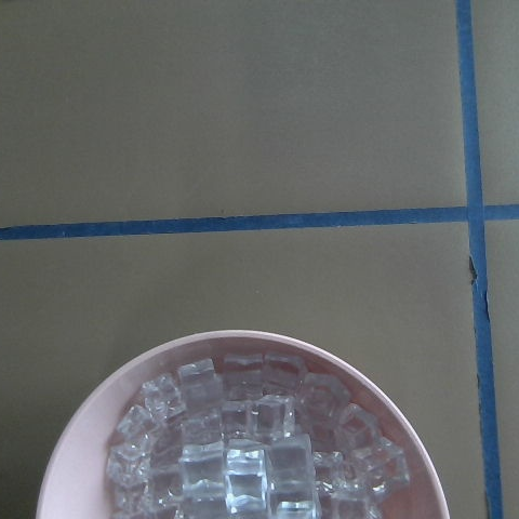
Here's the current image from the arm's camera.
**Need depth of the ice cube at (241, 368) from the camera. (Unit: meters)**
Looks like 0.291 m.

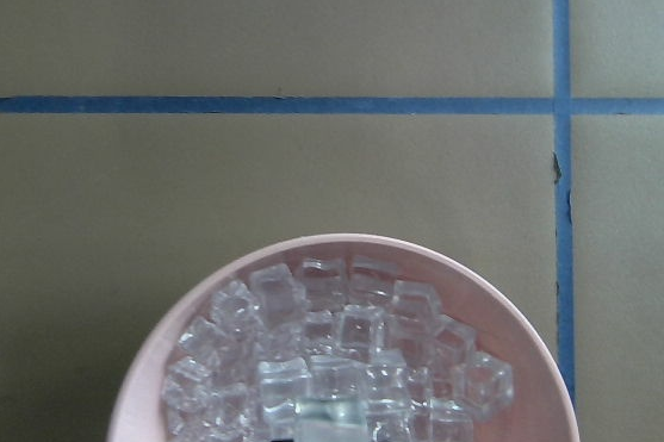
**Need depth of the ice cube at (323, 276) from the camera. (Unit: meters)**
Looks like 0.280 m.

